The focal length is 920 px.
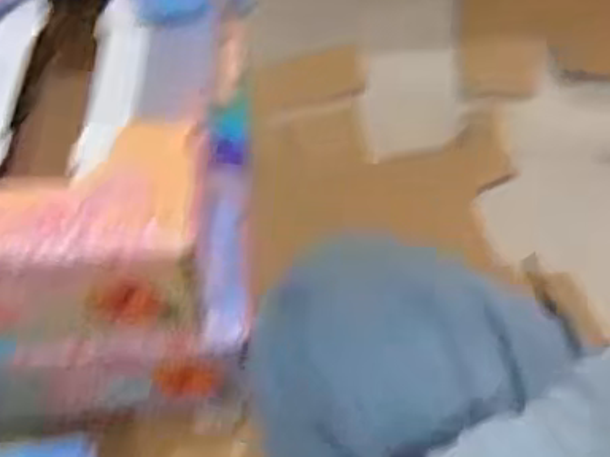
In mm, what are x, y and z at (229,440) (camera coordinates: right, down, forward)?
(-62, 173, 763)

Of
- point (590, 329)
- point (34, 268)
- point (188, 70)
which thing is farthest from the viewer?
point (188, 70)

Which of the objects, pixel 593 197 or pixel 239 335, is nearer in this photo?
pixel 239 335

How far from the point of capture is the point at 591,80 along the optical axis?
103.4cm

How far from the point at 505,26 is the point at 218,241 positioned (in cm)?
54.0

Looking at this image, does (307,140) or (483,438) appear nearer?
(483,438)

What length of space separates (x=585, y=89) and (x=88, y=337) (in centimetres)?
61.5

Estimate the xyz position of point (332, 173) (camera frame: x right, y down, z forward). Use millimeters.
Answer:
(30, -60, 1010)

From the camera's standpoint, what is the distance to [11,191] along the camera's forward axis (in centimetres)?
66.4

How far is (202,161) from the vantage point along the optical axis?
0.751m

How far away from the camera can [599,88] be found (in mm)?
1018

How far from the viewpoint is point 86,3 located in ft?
2.791

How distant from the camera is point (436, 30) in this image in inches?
47.97

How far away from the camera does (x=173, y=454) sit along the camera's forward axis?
736 mm

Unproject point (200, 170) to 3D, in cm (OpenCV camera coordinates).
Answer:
(-8.4, -4.7, 73.6)

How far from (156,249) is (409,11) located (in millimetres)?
664

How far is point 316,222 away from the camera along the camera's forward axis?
1.030 metres

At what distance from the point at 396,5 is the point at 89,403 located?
27.06 inches

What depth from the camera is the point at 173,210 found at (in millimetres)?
672

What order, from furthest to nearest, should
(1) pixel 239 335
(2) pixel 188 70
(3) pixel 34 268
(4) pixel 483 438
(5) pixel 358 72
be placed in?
1. (5) pixel 358 72
2. (2) pixel 188 70
3. (1) pixel 239 335
4. (3) pixel 34 268
5. (4) pixel 483 438

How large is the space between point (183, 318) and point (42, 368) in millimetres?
123

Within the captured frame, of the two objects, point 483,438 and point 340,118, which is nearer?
point 483,438

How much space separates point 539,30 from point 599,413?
759mm
